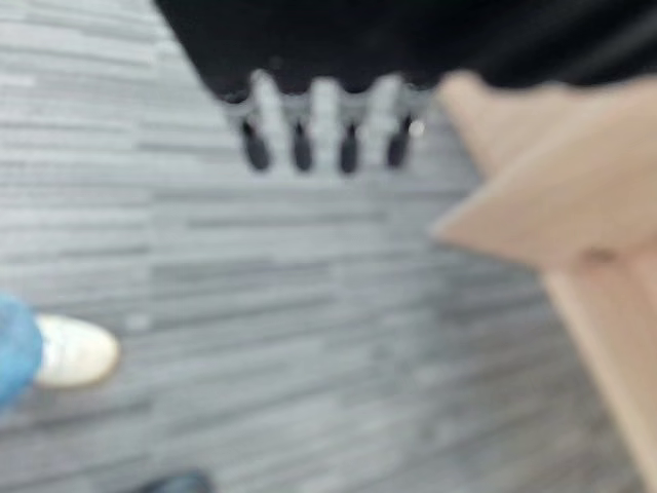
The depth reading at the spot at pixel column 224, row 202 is 57cm.
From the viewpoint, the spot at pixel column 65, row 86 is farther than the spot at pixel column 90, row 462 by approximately 18cm.
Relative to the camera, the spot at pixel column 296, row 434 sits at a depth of 48cm.
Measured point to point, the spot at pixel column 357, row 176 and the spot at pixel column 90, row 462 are 61cm apart.
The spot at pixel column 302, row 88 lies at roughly 9cm from the camera.
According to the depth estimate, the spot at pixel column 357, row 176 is 62cm from the camera.
